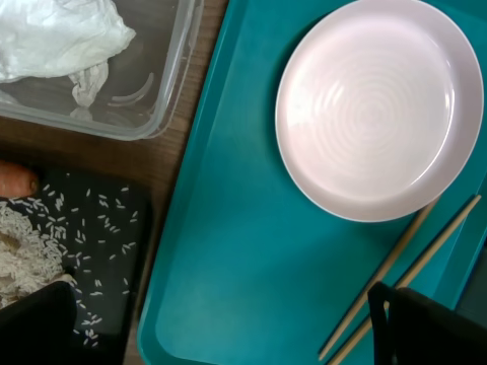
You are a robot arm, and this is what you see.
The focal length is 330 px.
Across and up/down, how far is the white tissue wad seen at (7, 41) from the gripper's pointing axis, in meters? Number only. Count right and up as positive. (-0.150, 0.062)
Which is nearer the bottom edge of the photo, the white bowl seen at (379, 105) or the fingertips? the fingertips
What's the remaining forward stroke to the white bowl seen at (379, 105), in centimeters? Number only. 22.2
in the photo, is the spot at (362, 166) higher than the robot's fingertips yes
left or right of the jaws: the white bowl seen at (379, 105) right
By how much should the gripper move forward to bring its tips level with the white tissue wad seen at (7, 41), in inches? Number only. 6.5
